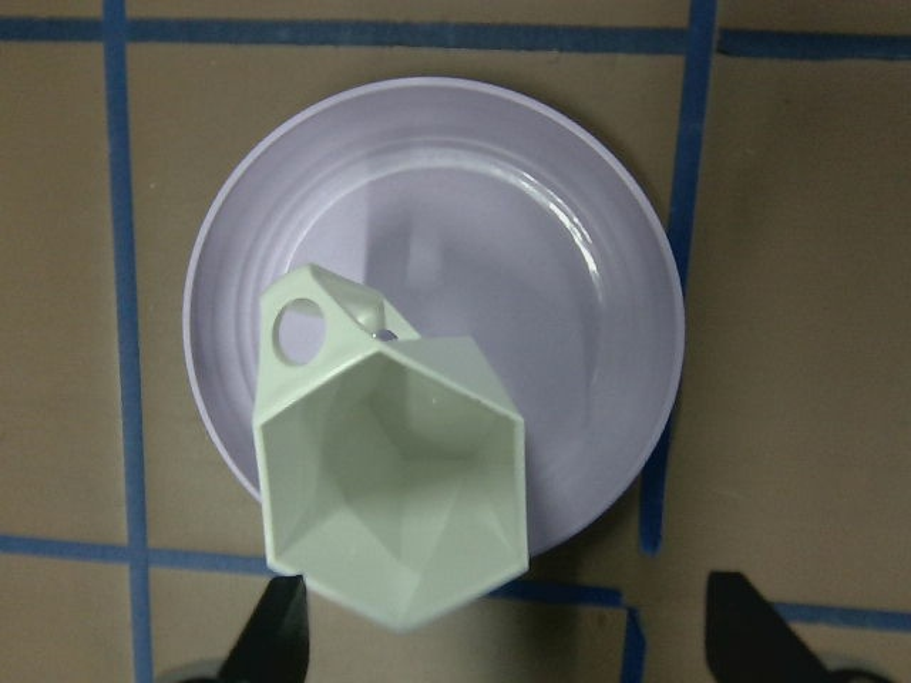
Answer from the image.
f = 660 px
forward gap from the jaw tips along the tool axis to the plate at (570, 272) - 11.9 cm.
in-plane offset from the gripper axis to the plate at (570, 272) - Right: 3.3 cm; up: 7.5 cm.
